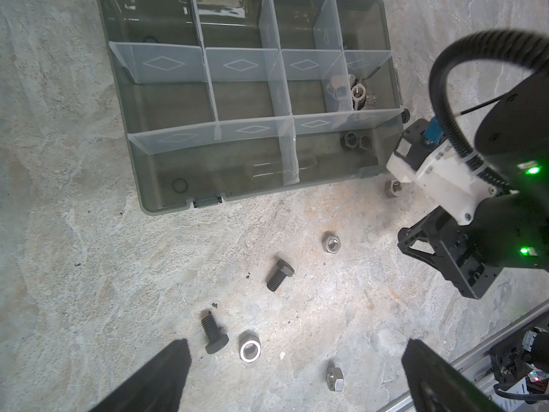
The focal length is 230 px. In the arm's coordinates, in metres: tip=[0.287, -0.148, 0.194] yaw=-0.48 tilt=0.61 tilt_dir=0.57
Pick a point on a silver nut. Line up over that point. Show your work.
Silver nut: pixel (250, 350)
Going straight down, the gripper lands at: (243, 274)
Offset right in the picture ~ 0.010 m
Offset up in the picture ~ -0.084 m
Picture right, in the arm's axes = (cos(yaw), sin(yaw)) = (cos(-0.48), sin(-0.48)) = (0.887, -0.462)
Picture up, in the arm's axes = (-sin(yaw), cos(yaw)) = (0.462, 0.887)
Move = offset right * picture right + offset up * picture up = 0.010 * (0.887, -0.462) + (-0.084) * (0.462, 0.887) = (-0.030, -0.079) m
New position = tip + move = (0.287, -0.148) + (-0.030, -0.079) = (0.257, -0.227) m
Distance to move = sqrt((-0.030)**2 + (-0.079)**2) = 0.085 m
Lined up before the move (within 0.02 m)? 0.085 >= 0.02, so no
